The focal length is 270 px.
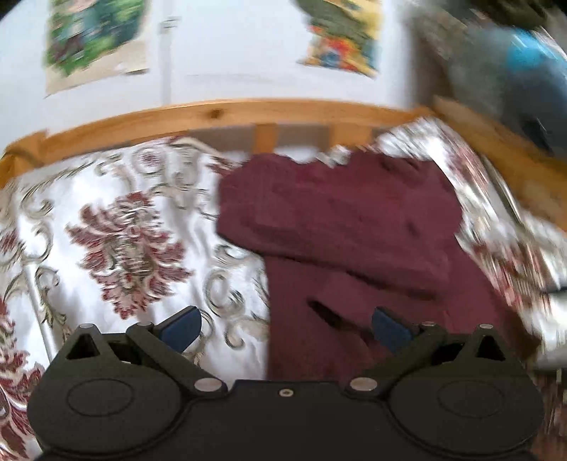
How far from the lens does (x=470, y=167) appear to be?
0.474 meters

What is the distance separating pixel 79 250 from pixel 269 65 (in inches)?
20.59

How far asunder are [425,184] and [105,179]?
1.795ft

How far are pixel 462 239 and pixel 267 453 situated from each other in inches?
19.38

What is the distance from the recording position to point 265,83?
0.516 m

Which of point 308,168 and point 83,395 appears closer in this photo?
point 83,395

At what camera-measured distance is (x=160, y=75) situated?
1.376ft

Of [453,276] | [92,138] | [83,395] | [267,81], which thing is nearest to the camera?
[83,395]

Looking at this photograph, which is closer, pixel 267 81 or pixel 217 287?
pixel 217 287

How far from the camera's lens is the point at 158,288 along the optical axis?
27.7 cm

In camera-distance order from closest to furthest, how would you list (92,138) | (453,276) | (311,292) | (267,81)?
(311,292) → (453,276) → (92,138) → (267,81)

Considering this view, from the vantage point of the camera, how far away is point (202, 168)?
44.5 cm

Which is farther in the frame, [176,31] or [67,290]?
[176,31]

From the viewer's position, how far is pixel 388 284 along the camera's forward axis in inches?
12.36

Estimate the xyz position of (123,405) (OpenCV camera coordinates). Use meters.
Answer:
(-0.038, 0.037, 0.045)

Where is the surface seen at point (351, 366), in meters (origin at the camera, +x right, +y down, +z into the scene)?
(0.059, 0.111, 0.223)

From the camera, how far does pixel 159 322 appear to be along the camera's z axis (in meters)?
0.245

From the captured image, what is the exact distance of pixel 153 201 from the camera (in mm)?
348

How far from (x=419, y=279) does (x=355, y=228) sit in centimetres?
12.1

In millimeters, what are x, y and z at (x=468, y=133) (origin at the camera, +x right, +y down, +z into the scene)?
(502, -309, 561)

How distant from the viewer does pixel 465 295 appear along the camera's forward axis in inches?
12.00

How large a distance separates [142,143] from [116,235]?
9.11 inches

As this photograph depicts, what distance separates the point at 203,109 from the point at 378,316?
480 mm
